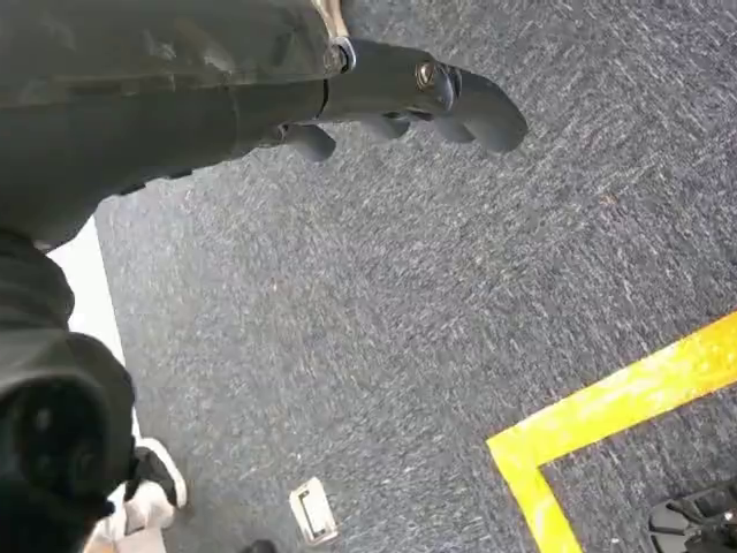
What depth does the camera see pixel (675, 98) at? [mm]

Around 511 mm.

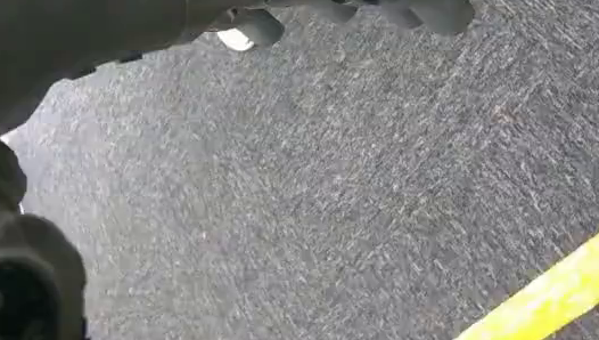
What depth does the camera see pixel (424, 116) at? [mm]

Around 682 mm.

